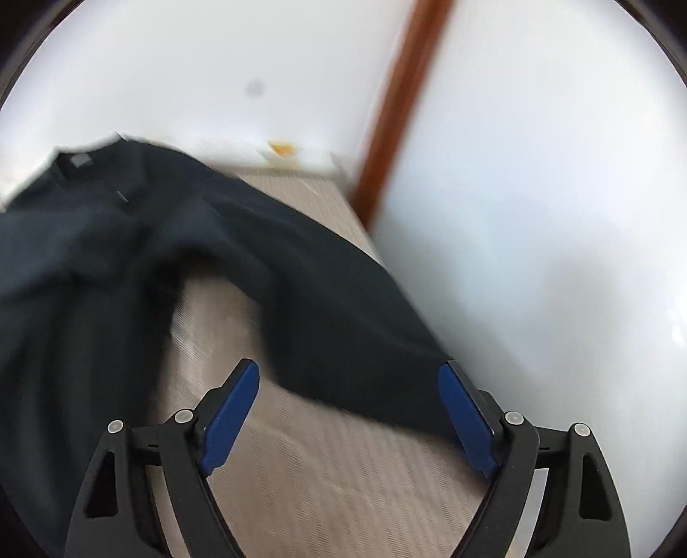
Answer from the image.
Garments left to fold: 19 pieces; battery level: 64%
Find which of the point at (538, 283) and the brown wooden strip at pixel (399, 99) lies farther from the camera. Reply in plain English. -> Between the point at (538, 283) and the brown wooden strip at pixel (399, 99), the one lying at greater depth is the brown wooden strip at pixel (399, 99).
From where this photo was taken, how far away is the point at (484, 141)? Reply in plain English. -> The photo places the point at (484, 141) at a depth of 26.2 cm.
Is the bed cover at pixel (322, 464) set back farther from the camera than the white wall at pixel (537, 215)? Reply YES or NO. -> NO.
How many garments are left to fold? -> 19 pieces
Estimate depth: the point at (456, 254). Reply in plain English. -> In camera coordinates, the point at (456, 254) has a depth of 33.6 cm.
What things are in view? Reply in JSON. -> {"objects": ["dark long-sleeved garment", "beige fabric-covered surface", "white wall", "brown wooden strip", "black gripper fingers with blue pads"]}
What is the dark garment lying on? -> The dark garment is lying on a beige fabric-covered surface.
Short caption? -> Gripper over a dark garment's sleeve
